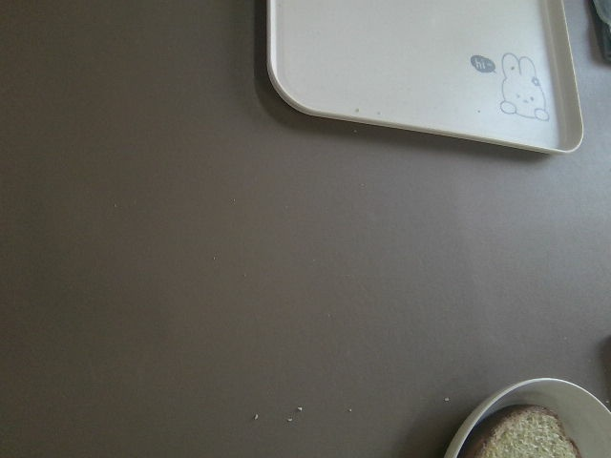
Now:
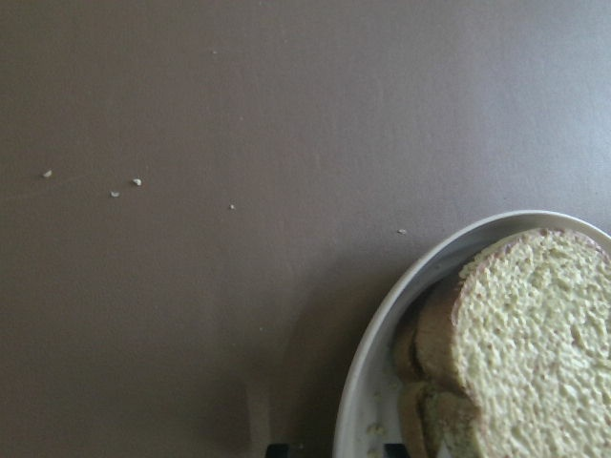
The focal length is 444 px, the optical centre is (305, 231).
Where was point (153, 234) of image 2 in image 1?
[312, 438]
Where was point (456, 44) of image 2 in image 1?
[463, 262]
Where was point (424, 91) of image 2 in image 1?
[448, 301]
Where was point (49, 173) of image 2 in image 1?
[256, 416]
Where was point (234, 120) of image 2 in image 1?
[344, 355]
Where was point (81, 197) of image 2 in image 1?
[274, 425]
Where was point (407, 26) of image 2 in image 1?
[432, 260]
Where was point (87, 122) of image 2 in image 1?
[270, 379]
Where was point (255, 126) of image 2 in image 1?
[356, 355]
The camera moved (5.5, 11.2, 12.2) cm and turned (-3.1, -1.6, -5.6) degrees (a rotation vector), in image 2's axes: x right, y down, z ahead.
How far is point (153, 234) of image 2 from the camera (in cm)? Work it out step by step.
In image 1: (312, 438)
Lens distortion: small
With the camera's turn undone = (312, 438) rotated by (3.1, 1.6, 5.6) degrees = (305, 410)
Disparity in y = 410 - 234 = 176 px
Pixels from centre = 410 - 231 = 179 px
Depth = (focal length * move down - pixels from centre * move ahead) / disparity = (444 * 11.2 - 179 * 12.2) / 176 = (4972.8 - 2183.8) / 176 = 2789 / 176 = 15.8 cm
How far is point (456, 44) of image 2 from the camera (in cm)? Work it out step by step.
In image 1: (463, 262)
Lens distortion: small
With the camera's turn undone = (463, 262) rotated by (3.1, 1.6, 5.6) degrees = (474, 254)
Disparity in y = 254 - 44 = 210 px
Pixels from centre = 254 - 231 = 23 px
Depth = (focal length * move down - pixels from centre * move ahead) / disparity = (444 * 11.2 - 23 * 12.2) / 210 = (4972.8 - 280.6) / 210 = 4692.2 / 210 = 22.3 cm
